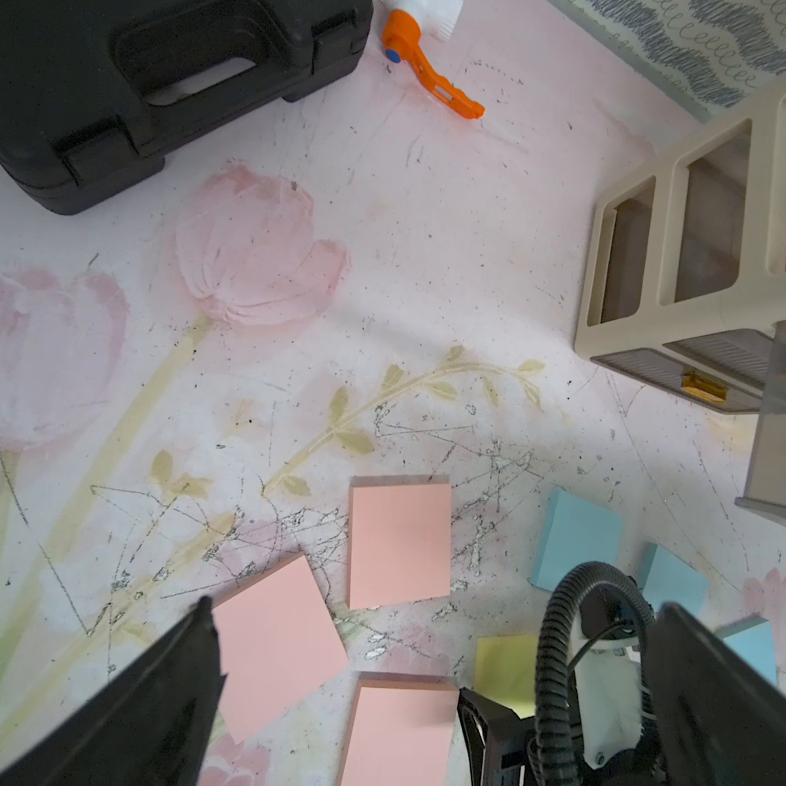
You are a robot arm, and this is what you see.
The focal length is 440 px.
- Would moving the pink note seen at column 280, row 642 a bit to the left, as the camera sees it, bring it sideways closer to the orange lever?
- No
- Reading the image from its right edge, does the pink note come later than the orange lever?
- Yes
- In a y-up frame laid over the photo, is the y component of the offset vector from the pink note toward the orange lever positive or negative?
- Positive
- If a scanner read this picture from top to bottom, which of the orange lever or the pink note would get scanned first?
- The orange lever
